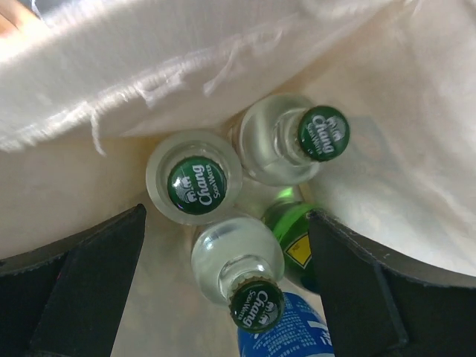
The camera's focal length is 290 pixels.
Would shifting the green-capped bottle seen at [194, 176] a little to the right in the picture bring it closer to the green bottle seen at [286, 217] there?

Yes

If the photo were cut vertically halfway between the green bottle seen at [286, 217] and the green-capped bottle seen at [194, 176], would the green bottle seen at [286, 217] be on the right or left piece?

Right

Zoomed in at the bottom of this image and scrolling up, which of the blue-capped plastic bottle seen at [300, 335] or the green bottle seen at [286, 217] comes into view first?

The blue-capped plastic bottle

Viewing this photo on a small screen that starts at the top and scrolls down, which of the green-capped bottle seen at [194, 176] or the blue-capped plastic bottle seen at [300, 335] comes into view first?

The green-capped bottle

